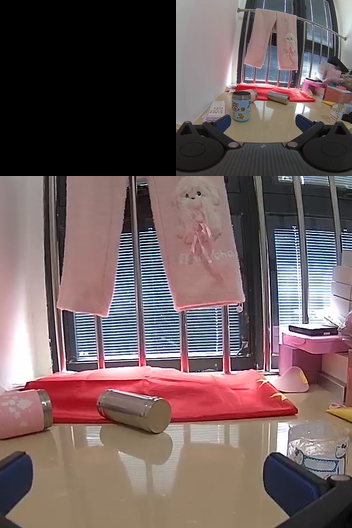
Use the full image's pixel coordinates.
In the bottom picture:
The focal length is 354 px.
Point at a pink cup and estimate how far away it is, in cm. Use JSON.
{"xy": [20, 412], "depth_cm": 61.6}
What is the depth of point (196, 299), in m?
0.970
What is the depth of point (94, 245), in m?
0.976
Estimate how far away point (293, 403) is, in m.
0.763
